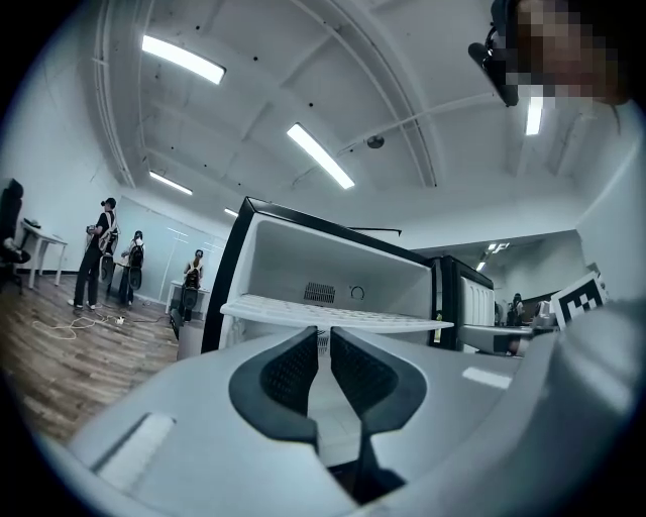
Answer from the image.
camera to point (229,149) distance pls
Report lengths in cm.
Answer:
The depth is 251 cm.
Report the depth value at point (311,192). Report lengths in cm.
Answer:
About 344 cm.
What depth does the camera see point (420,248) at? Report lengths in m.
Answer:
About 2.33 m from the camera.
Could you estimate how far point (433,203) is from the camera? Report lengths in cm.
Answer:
Depth: 232 cm.
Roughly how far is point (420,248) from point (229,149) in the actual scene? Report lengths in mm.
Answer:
4170 mm or so.
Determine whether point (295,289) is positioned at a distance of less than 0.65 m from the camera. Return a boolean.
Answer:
true
